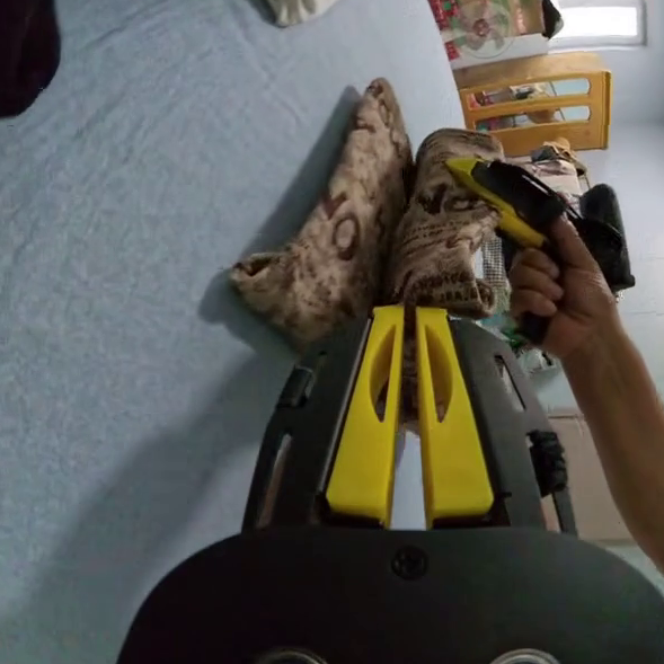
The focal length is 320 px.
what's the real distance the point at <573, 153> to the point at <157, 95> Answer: 3.711 m
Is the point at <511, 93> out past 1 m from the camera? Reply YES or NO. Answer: YES
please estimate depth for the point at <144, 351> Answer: 0.168 m
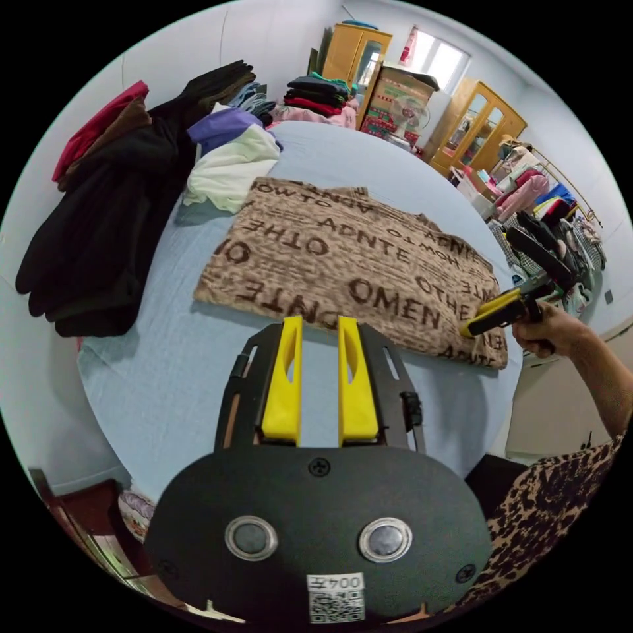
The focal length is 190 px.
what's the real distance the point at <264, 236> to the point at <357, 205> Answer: 0.231 m
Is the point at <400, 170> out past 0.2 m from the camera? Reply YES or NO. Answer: YES
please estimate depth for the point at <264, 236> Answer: 0.283 m
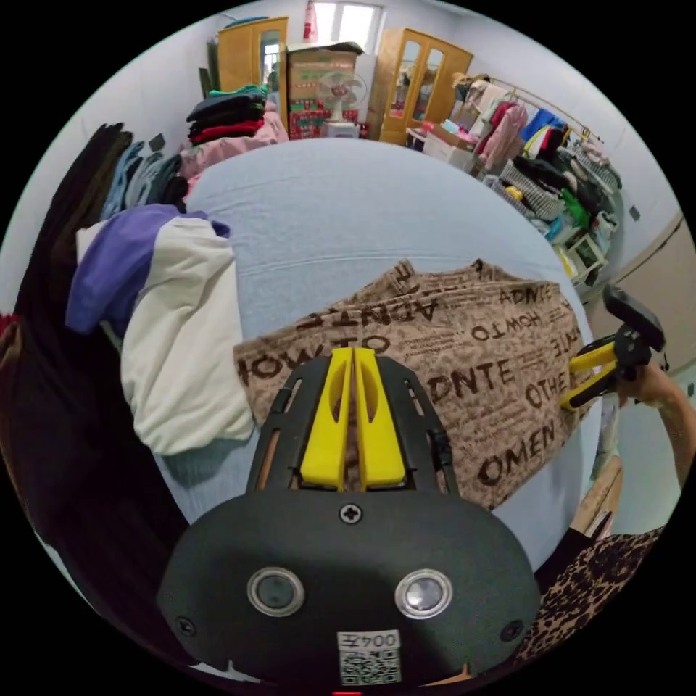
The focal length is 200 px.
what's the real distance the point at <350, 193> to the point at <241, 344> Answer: 0.382 m
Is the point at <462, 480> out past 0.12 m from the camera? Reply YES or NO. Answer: YES
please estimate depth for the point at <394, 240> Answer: 0.324 m
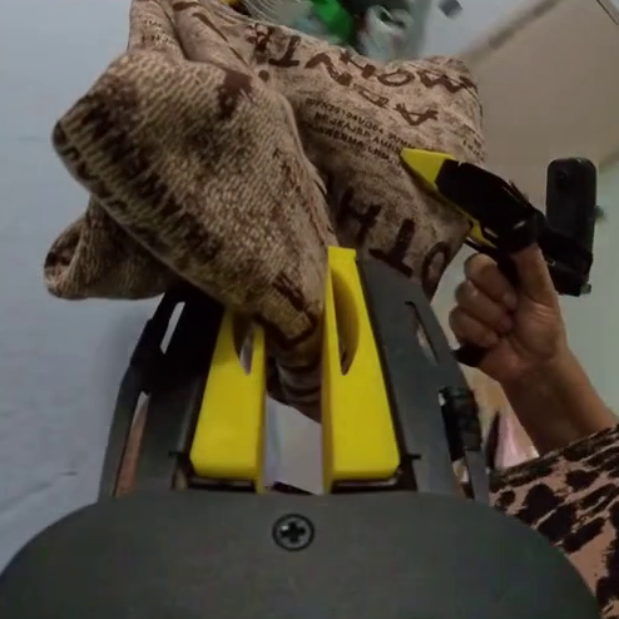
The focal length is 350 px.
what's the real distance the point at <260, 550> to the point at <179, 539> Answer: 0.013 m
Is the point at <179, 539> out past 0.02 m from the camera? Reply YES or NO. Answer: YES
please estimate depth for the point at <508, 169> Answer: 1.805 m
